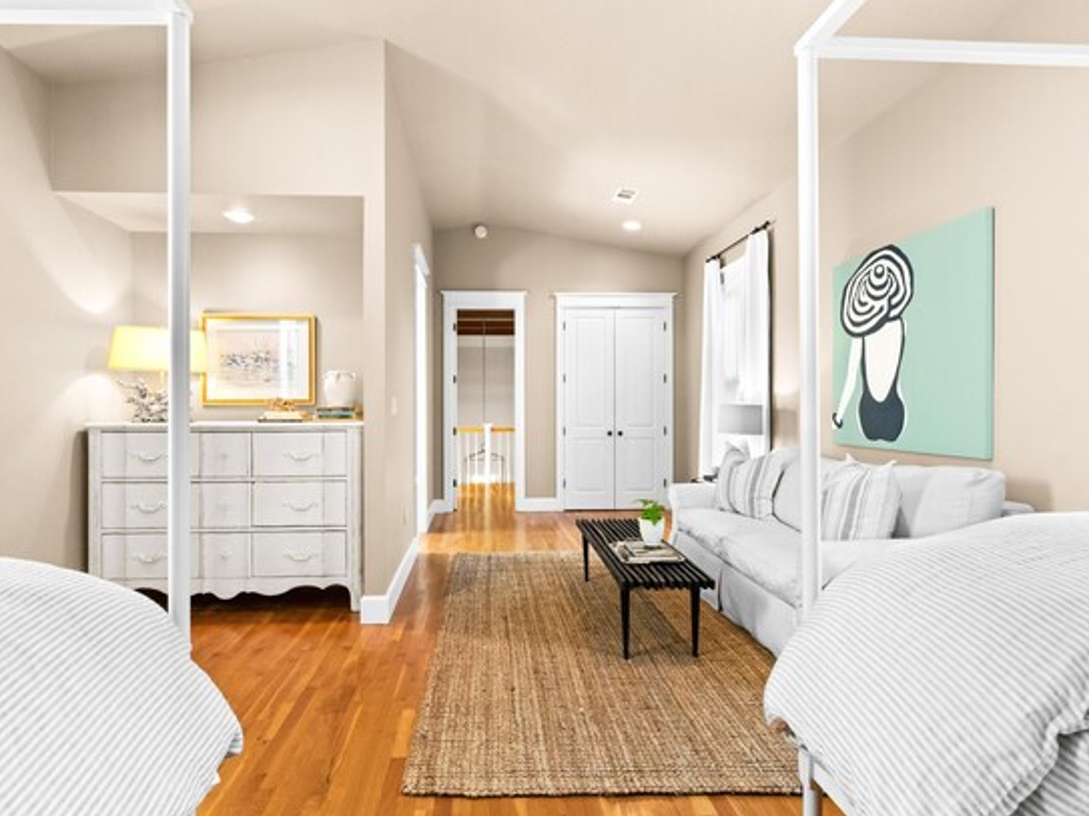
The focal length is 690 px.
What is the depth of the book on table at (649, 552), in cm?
321.9
